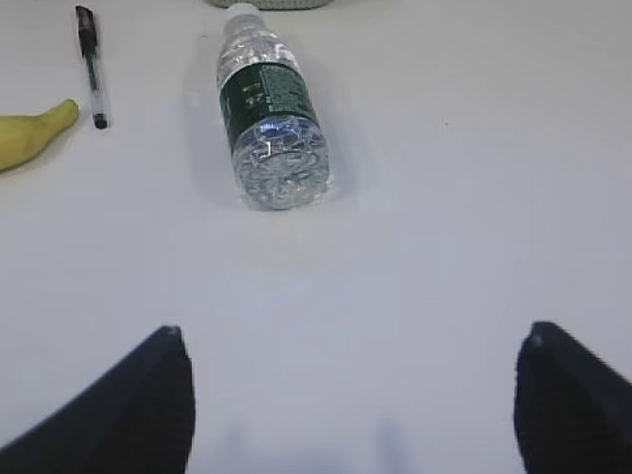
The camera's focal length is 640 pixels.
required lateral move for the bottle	left
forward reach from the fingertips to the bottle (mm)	262
